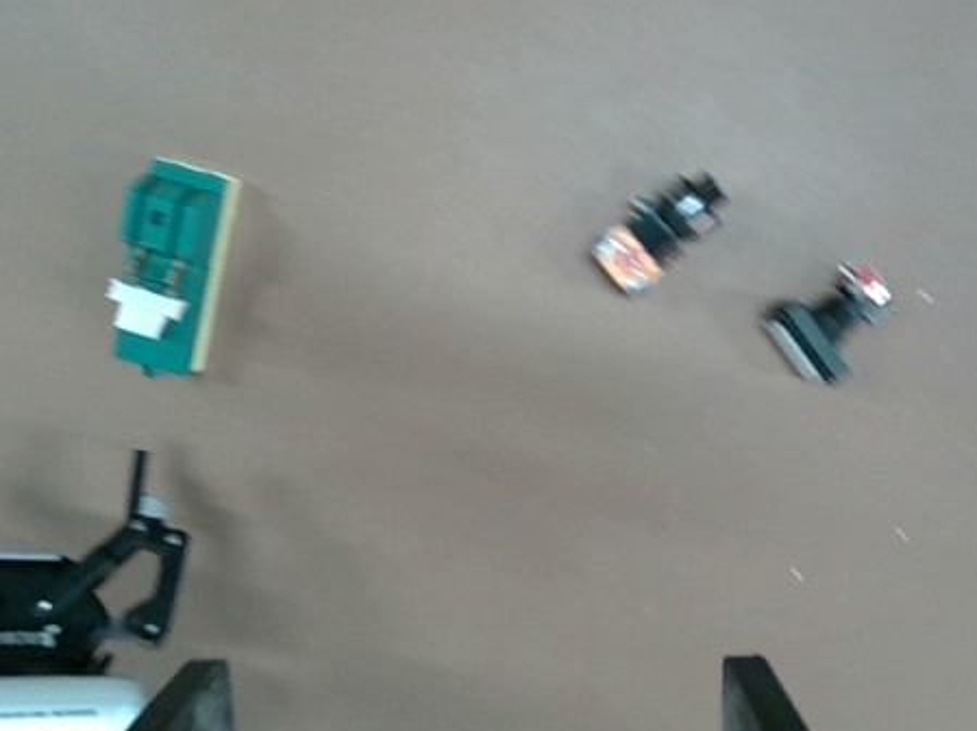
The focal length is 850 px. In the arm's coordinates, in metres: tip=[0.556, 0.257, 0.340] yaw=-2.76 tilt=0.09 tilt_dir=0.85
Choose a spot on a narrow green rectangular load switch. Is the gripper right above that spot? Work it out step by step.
Narrow green rectangular load switch: pixel (181, 207)
Spot straight below the gripper: (553, 390)
Error right in the picture ≈ -0.200 m
Error up in the picture ≈ 0.109 m
Picture right, in the arm's axes = (cos(yaw), sin(yaw)) = (cos(-2.76), sin(-2.76)) = (-0.928, -0.372)
Picture up, in the arm's axes = (-sin(yaw), cos(yaw)) = (0.372, -0.928)
Move = error right × picture right + error up × picture up = -0.200 × (-0.928, -0.372) + 0.109 × (0.372, -0.928) = (0.226, -0.027) m
New position = tip + move = (0.556, 0.257) + (0.226, -0.027) = (0.782, 0.230) m
Length of the move = √(0.226² + (-0.027)²) = 0.228 m
Lined up (within 0.02 m)? 0.228 ≥ 0.02, so no
